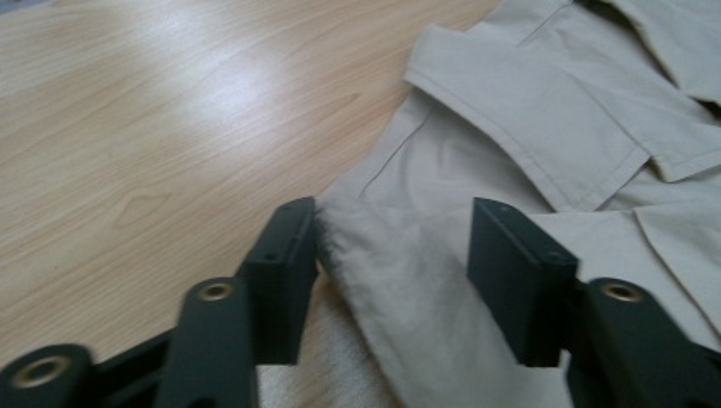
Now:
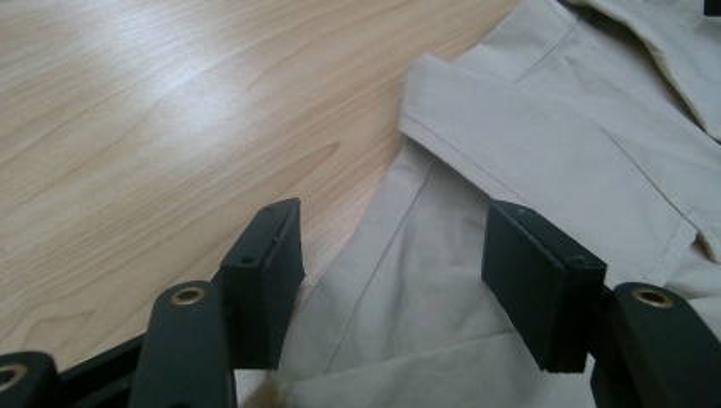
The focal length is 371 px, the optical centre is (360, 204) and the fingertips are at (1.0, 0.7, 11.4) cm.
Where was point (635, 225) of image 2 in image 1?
[592, 146]
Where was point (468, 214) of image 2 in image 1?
[457, 142]
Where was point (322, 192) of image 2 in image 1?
[342, 126]
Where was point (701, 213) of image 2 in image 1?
[655, 143]
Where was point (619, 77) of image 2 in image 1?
[602, 45]
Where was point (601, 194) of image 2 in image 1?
[564, 122]
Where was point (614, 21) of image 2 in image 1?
[606, 2]
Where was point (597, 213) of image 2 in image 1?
[559, 135]
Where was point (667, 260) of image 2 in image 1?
[618, 175]
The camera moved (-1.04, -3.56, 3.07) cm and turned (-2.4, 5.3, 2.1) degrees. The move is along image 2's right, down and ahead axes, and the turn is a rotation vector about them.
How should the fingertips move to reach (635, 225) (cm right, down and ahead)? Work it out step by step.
Match in image 1: (592, 146)
Lens distortion: small
With the camera's turn undone = (592, 146) rotated by (2.4, -5.3, -2.1) degrees = (546, 126)
Shift in y = 126 - 225 = -99 px
Pixels from centre = 126 - 204 = -78 px
Depth = (focal length · move down - pixels from centre · move ahead) / shift = (371 · (-3.56) - (-78) · 3.07) / (-99) = (-1320.76 - (-239.46)) / (-99) = -1081.3 / (-99) = 10.9 cm
Right of the camera = (x - centre x) · depth / focal length = (635 - 360) · 10.9 / 371 = 8.1 cm
Down from the camera = (y - centre y) · depth / focal length = (225 - 204) · 10.9 / 371 = 0.6 cm
From the fingertips = (right, down, depth) - fingertips = (8.1, 0.6, 10.9) - (1.0, 0.7, 11.4) = (7.1, -0.1, -0.5) cm
If I closed now, would that point be between the fingertips? no
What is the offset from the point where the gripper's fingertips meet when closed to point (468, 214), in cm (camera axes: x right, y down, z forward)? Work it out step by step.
Match in image 1: (457, 142)
Lens distortion: small
With the camera's turn undone = (457, 142) rotated by (2.4, -5.3, -2.1) degrees = (419, 124)
Shift in y = 124 - 214 = -90 px
Pixels from centre = 124 - 204 = -80 px
Depth = (focal length · move down - pixels from centre · move ahead) / shift = (371 · (-3.56) - (-80) · 3.07) / (-90) = (-1320.76 - (-245.6)) / (-90) = -1075.16 / (-90) = 11.9 cm
Right of the camera = (x - centre x) · depth / focal length = (468 - 360) · 11.9 / 371 = 3.5 cm
Down from the camera = (y - centre y) · depth / focal length = (214 - 204) · 11.9 / 371 = 0.3 cm
From the fingertips = (right, down, depth) - fingertips = (3.5, 0.3, 11.9) - (1.0, 0.7, 11.4) = (2.5, -0.4, 0.5) cm
If I closed now, would that point be between the fingertips? maybe
